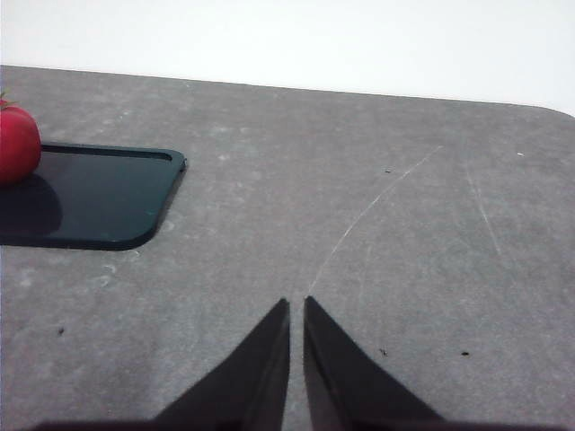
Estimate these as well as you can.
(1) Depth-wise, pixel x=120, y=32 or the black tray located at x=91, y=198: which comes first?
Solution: the black tray located at x=91, y=198
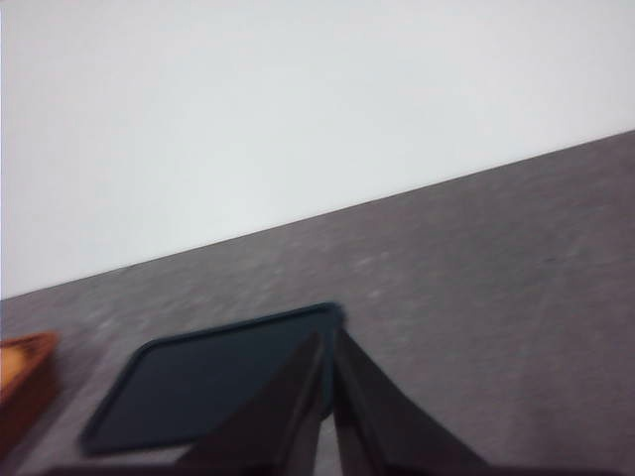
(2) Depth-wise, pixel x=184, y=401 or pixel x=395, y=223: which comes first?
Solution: pixel x=184, y=401
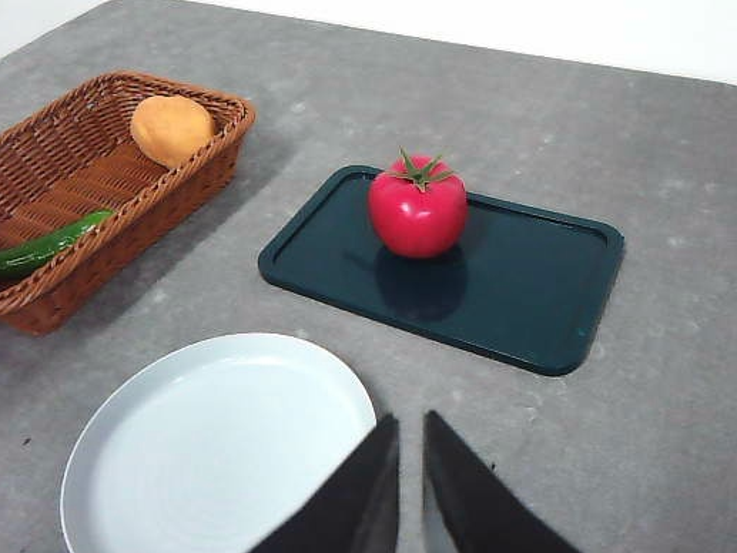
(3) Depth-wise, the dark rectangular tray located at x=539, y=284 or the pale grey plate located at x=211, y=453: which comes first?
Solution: the pale grey plate
